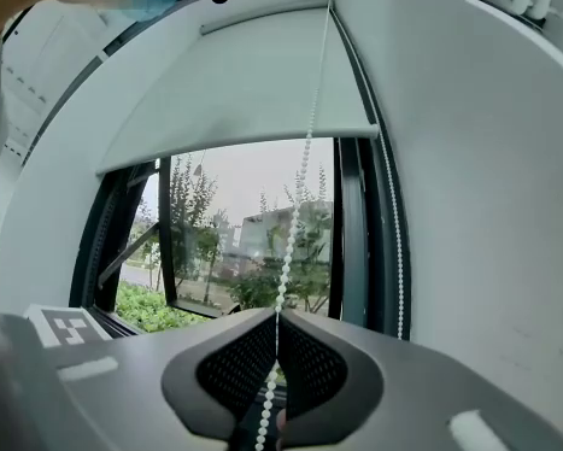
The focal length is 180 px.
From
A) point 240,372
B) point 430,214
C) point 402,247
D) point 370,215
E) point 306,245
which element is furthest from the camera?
point 306,245

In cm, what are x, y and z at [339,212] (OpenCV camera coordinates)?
(15.9, -3.5, 48.6)

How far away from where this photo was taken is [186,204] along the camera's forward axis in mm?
617

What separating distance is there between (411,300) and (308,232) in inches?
13.84

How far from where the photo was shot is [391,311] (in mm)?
187

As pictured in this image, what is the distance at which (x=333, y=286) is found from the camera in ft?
1.67

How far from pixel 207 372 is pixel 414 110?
29.1 cm

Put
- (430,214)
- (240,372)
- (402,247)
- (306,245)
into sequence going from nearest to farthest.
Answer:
1. (240,372)
2. (430,214)
3. (402,247)
4. (306,245)

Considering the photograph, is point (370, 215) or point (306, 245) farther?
point (306, 245)

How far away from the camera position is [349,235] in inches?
10.50

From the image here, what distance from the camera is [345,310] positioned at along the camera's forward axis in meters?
0.23

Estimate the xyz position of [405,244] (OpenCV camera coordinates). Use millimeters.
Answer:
(160, 24, 207)

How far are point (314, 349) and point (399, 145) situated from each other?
0.920 ft

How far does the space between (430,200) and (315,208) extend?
0.36 meters

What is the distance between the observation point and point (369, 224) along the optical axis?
0.27 meters

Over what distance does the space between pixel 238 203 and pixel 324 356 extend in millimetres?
552

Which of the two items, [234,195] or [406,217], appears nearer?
[406,217]

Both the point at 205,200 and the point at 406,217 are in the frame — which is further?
the point at 205,200

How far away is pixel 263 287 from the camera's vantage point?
1.927 ft

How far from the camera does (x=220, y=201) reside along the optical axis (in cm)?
59.1

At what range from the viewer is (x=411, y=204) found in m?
0.20

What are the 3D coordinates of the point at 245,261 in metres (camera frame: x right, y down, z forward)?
(-0.120, 0.118, 0.592)

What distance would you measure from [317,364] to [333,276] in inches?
18.34
